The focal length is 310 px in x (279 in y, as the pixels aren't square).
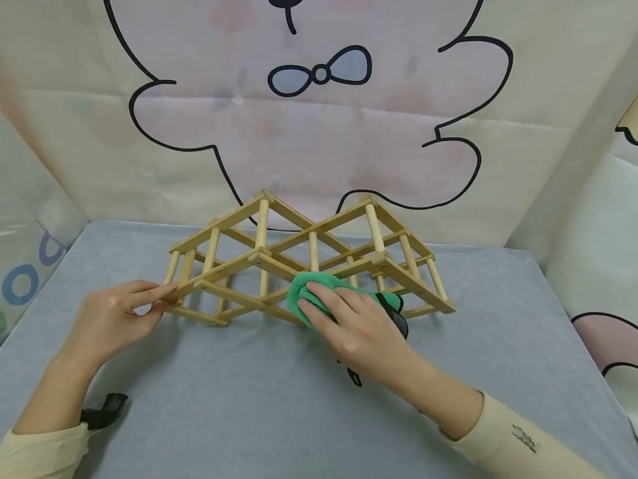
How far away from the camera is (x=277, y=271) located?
1.251 feet

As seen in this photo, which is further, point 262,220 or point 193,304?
point 193,304

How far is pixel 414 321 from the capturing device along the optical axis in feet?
1.925

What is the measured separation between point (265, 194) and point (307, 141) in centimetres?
19.9

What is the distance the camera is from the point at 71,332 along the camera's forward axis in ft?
1.177

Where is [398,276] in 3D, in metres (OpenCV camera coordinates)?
(0.103, 0.054, 0.402)

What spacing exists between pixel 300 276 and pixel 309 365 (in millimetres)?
209

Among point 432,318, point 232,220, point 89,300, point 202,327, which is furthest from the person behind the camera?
point 432,318

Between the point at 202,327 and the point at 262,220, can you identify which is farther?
the point at 202,327

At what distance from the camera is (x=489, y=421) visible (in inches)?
12.72

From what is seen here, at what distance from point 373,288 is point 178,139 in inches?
18.60

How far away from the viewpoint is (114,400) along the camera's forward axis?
408 mm

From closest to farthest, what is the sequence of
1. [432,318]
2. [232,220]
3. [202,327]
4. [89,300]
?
[89,300] → [232,220] → [202,327] → [432,318]

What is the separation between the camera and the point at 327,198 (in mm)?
664

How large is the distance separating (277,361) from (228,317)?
11.3 cm

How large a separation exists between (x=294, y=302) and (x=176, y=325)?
26.3 centimetres

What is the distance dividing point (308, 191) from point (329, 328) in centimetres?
38.1

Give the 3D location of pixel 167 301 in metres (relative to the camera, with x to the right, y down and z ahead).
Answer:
(-0.227, 0.103, 0.455)

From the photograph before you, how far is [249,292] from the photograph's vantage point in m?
0.575

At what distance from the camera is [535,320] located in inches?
24.28

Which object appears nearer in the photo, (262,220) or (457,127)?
(262,220)

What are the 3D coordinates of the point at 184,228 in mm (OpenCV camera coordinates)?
(-298, -28, 677)

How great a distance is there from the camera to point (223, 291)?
1.400ft
